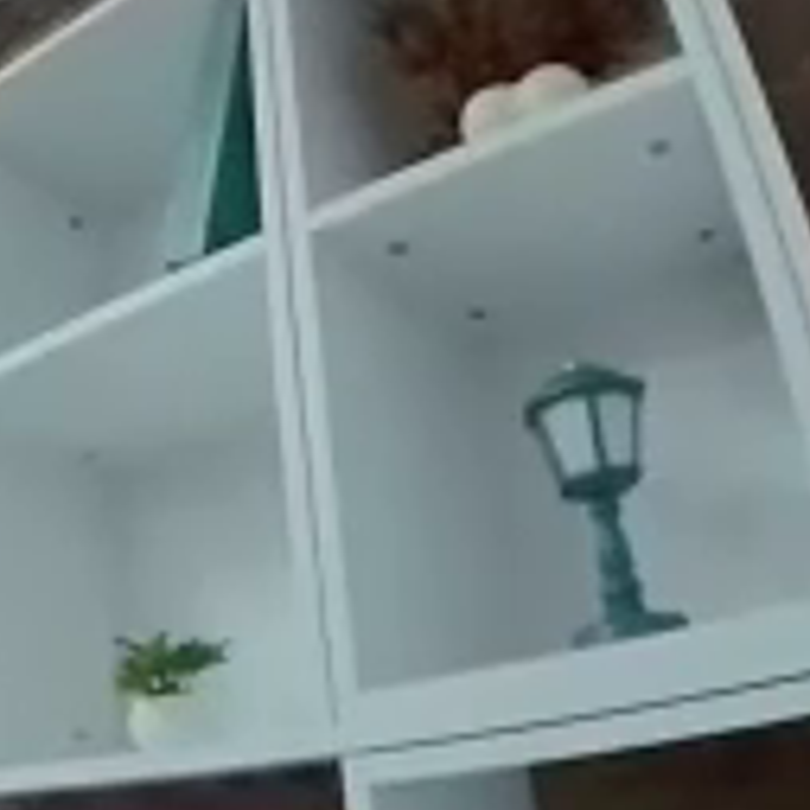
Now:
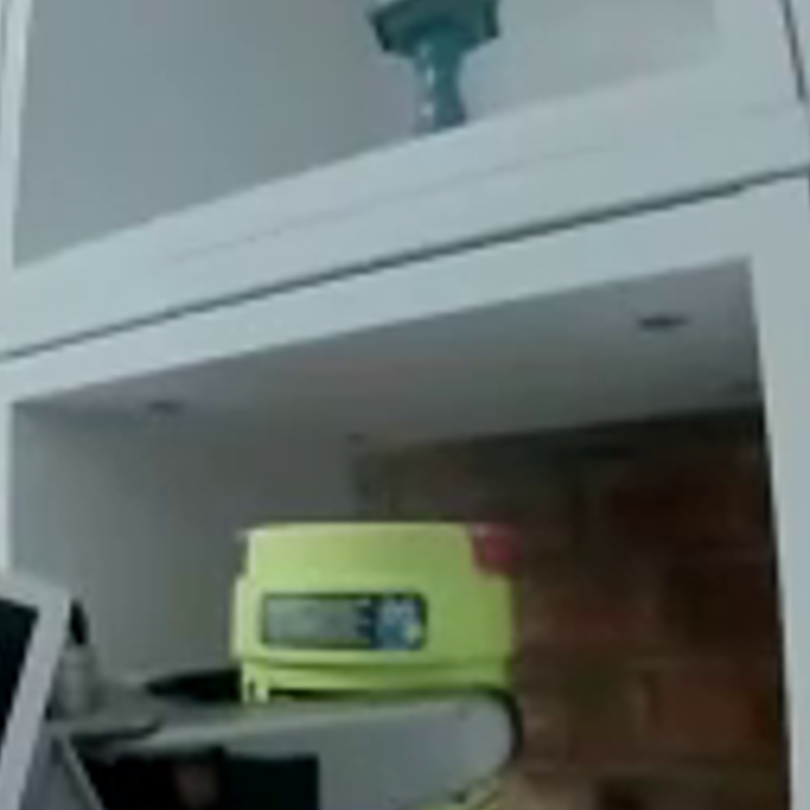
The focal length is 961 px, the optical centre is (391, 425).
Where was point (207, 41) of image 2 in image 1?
[421, 487]
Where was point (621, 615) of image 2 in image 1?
out of view
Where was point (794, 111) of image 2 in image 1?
out of view
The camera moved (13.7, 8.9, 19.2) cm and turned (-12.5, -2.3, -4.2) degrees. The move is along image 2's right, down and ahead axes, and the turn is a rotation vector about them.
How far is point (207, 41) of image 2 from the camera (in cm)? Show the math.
In image 1: (421, 487)
Lens distortion: too large to triangulate
Depth by eye ≈ 44.2 cm
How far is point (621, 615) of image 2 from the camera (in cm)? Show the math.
In image 1: out of view, so can't triangulate
Depth by eye ≈ 53.6 cm
